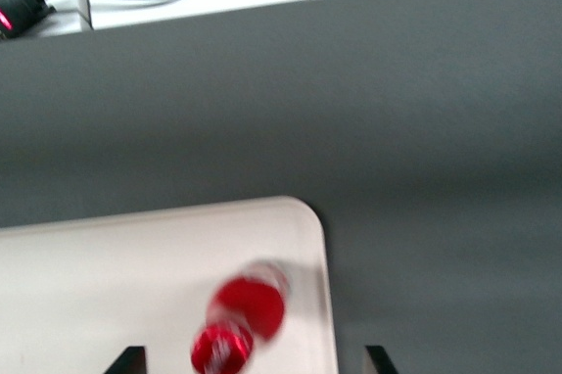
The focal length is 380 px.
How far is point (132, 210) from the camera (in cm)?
36.0
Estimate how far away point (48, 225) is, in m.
0.366
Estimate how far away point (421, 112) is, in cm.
34.0
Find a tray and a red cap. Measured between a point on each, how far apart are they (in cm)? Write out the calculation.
Tray: pixel (56, 297), depth ≈ 36.7 cm
Red cap: pixel (223, 347), depth ≈ 17.5 cm
Offset across the image ≈ 19.1 cm
Depth offset = 36.7 − 17.5 = 19.2 cm
Distance = √(offset across the image² + depth offset²) = √(19.1² + 19.2²) = 27.1 cm
